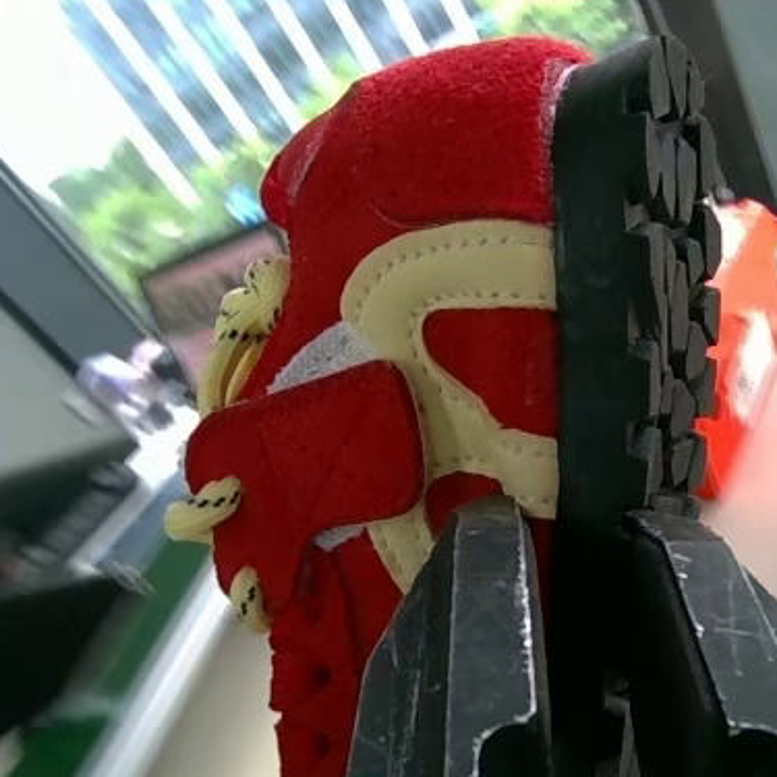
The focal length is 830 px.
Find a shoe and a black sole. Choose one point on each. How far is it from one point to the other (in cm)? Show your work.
Shoe: pixel (487, 318), depth ≈ 10.3 cm
Black sole: pixel (635, 144), depth ≈ 9.2 cm
Offset in the image plane ≈ 2.4 cm
Depth offset = 10.3 - 9.2 = 1.1 cm
Straight-line distance = sqrt(offset in the image plane^2 + depth offset^2) = sqrt(2.4^2 + 1.1^2) = 2.6 cm
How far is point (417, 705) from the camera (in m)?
0.065
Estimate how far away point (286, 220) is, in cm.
13.0
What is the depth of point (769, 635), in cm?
7.1
